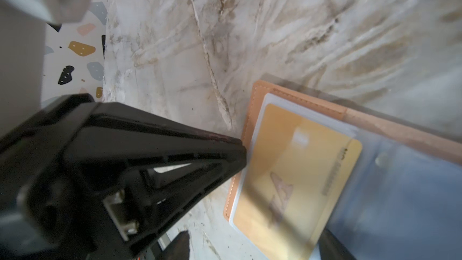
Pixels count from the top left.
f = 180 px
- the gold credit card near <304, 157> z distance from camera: 10cm
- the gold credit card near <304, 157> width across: 6cm
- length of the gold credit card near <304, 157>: 9cm
